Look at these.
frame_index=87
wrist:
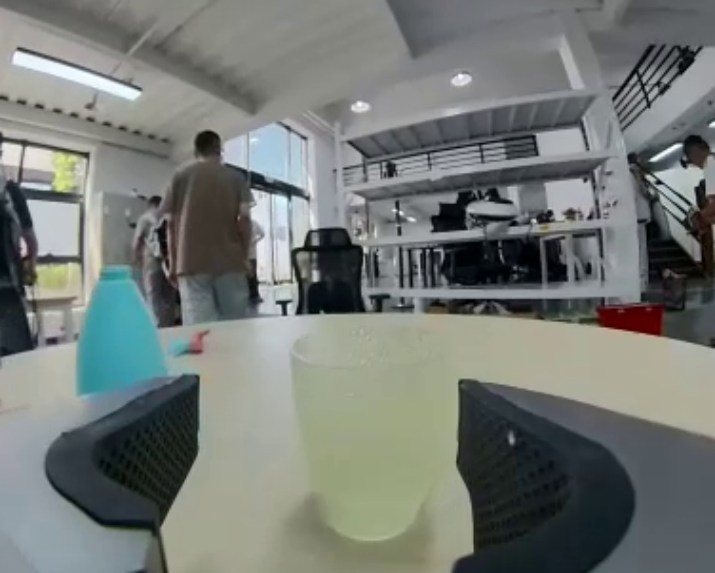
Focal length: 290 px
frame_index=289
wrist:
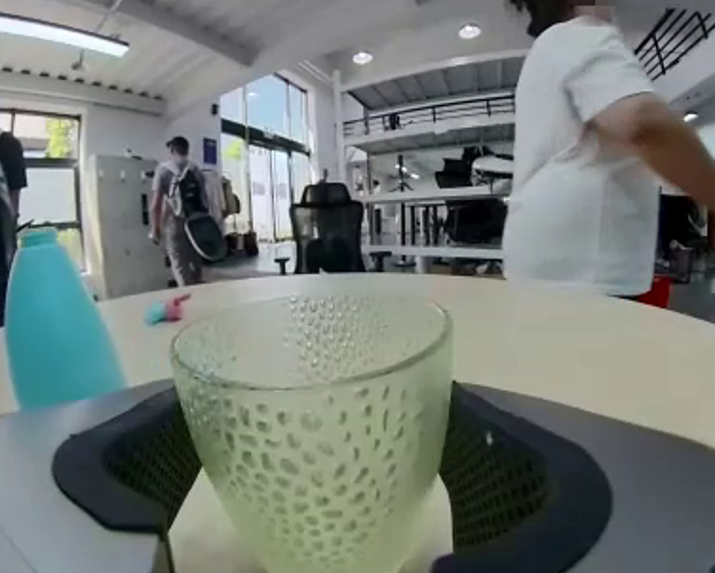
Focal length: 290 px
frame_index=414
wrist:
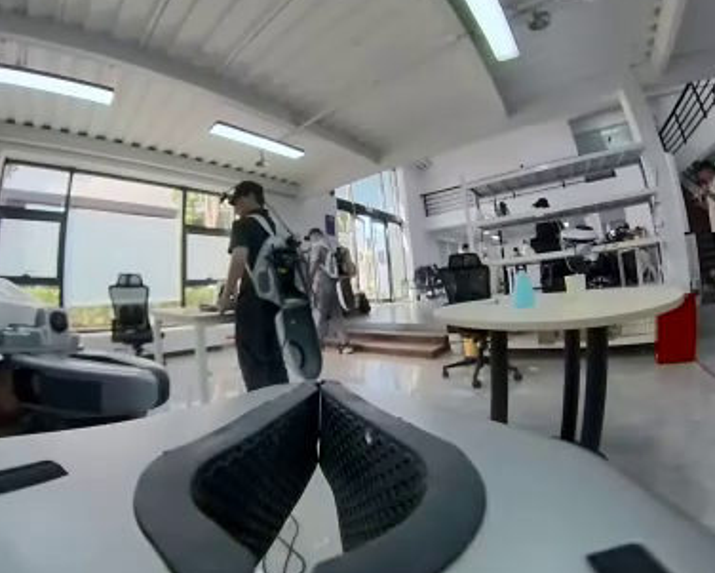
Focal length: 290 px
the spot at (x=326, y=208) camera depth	5.96 m
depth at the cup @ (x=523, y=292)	1.07 m
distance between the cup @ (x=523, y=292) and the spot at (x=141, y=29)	3.00 m
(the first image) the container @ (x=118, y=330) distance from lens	0.17 m
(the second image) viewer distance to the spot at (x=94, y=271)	2.81 m
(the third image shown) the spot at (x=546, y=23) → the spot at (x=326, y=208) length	5.07 m
